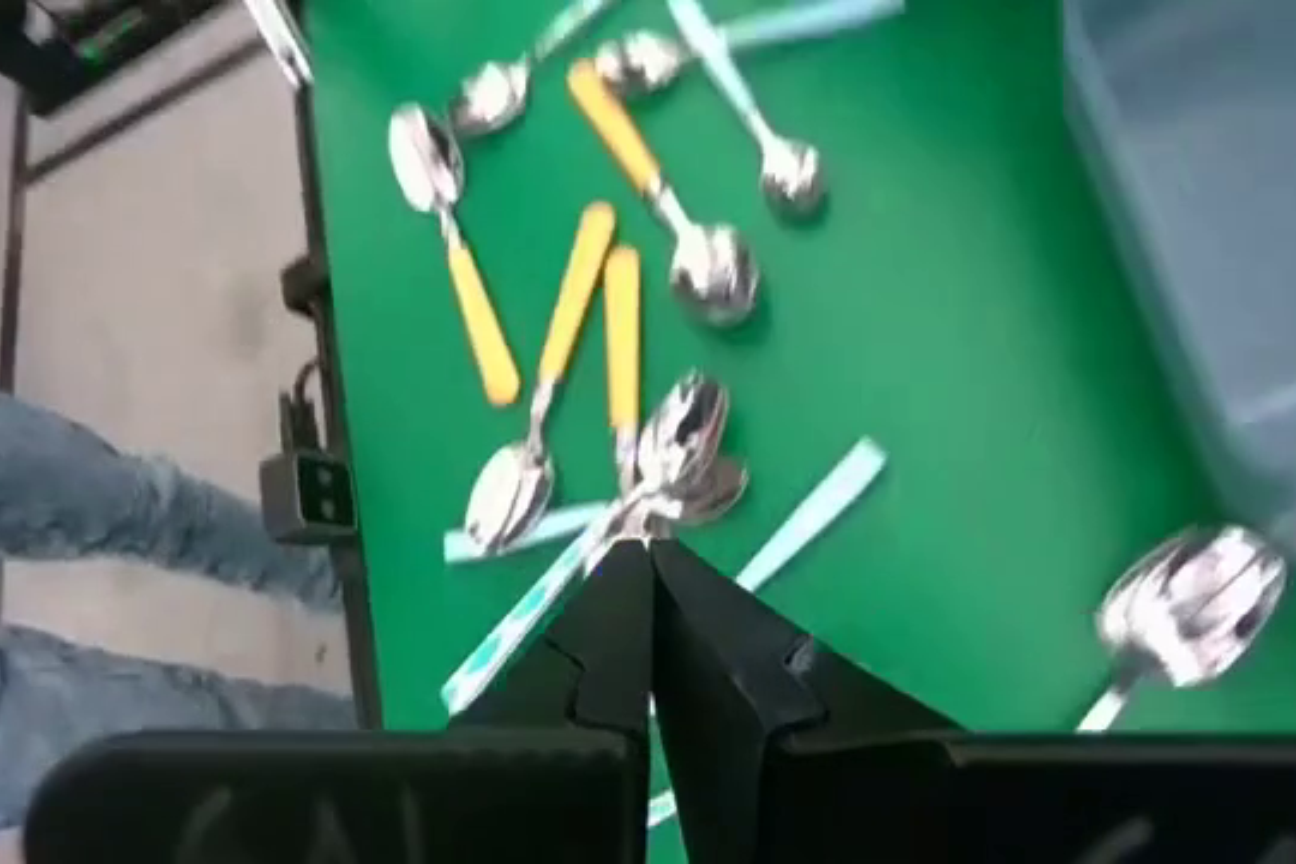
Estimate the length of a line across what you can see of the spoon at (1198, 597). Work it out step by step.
Real size ≈ 7.7 cm
Opposite edges: (1097, 699), (1258, 538)
Apparent size = √((1258 − 1097)² + (699 − 538)²) = 228 px
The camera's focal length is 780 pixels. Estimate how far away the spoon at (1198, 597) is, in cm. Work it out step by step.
Distance = focal length × real size ÷ apparent size = 780 × 7.7 ÷ 228 = 26.3 cm
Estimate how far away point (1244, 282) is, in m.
0.29
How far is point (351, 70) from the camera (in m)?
0.52
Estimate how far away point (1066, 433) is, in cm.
30.9
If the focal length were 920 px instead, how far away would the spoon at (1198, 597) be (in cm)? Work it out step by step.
Distance = focal length × real size ÷ apparent size = 920 × 7.7 ÷ 228 = 31.1 cm
